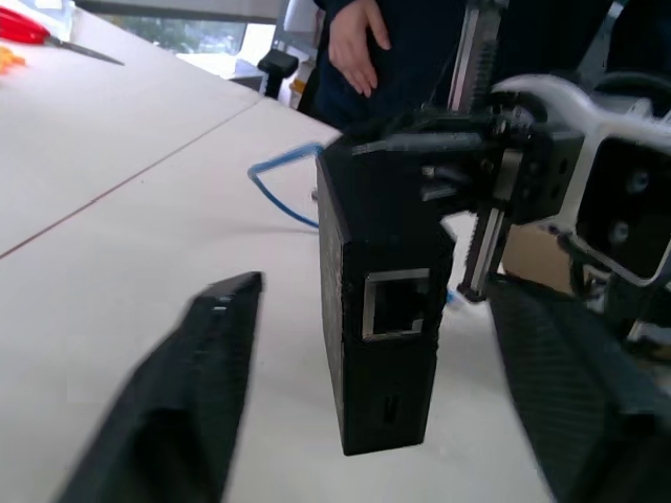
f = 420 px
Is the small black box near (383, 315) in front of the spot at (483, 161), as seen from the camera? Yes or no?
Answer:
yes
Now determine: the spot at (58, 44) or the spot at (562, 214), which is farther from the camera?
Answer:
The spot at (58, 44).
Is the camera closer to the spot at (4, 86) than to the spot at (534, 437)? Yes or no?
Answer:
no
